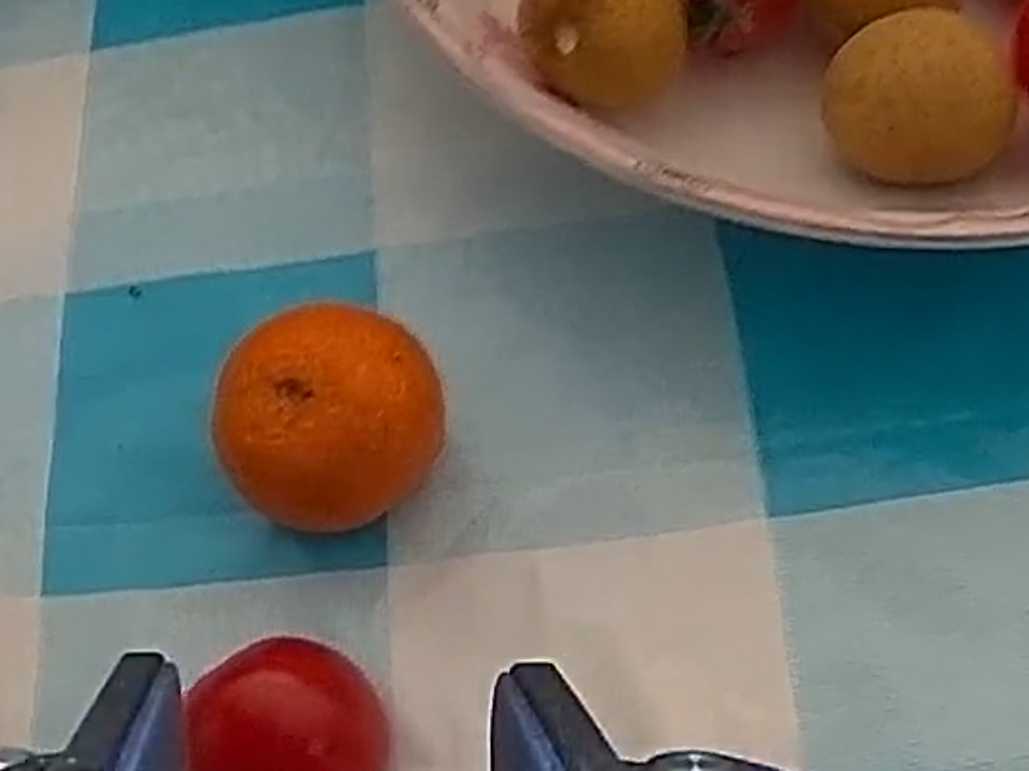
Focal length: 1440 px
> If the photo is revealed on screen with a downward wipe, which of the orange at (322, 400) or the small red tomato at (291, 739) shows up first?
the orange
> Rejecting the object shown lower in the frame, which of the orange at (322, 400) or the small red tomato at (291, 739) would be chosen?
the orange
